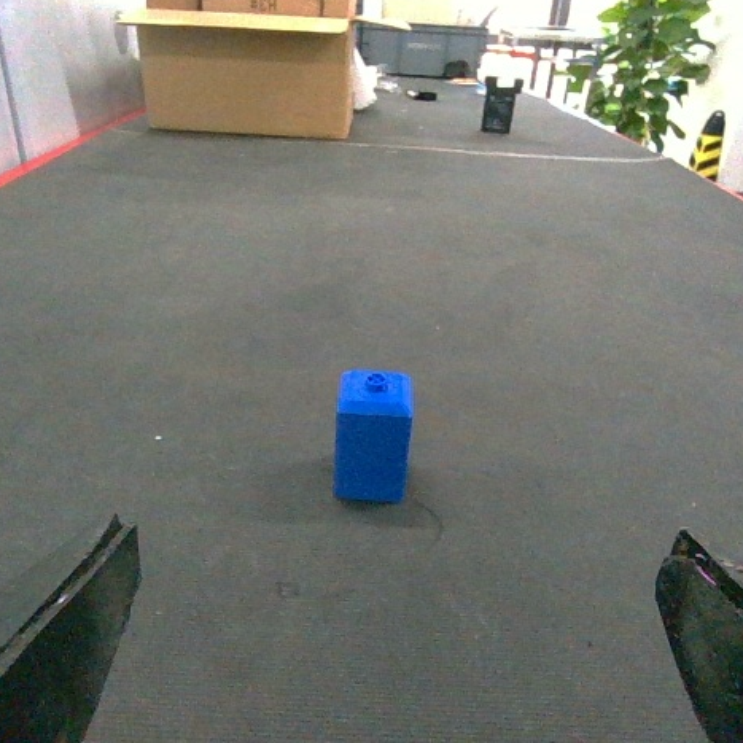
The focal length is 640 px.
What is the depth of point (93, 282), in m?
0.705
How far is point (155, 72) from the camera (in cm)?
138.9
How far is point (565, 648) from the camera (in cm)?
32.4
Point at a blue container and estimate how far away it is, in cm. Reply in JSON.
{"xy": [374, 400], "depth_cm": 38.4}
